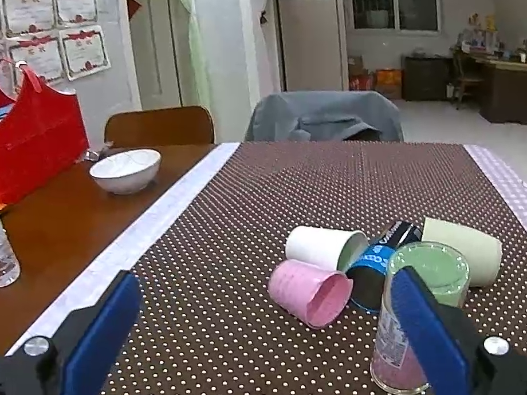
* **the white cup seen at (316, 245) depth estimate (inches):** 15.4
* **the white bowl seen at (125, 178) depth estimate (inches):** 26.5
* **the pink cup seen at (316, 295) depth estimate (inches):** 13.0
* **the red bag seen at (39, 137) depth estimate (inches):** 31.4
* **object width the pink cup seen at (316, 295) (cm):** 5.4
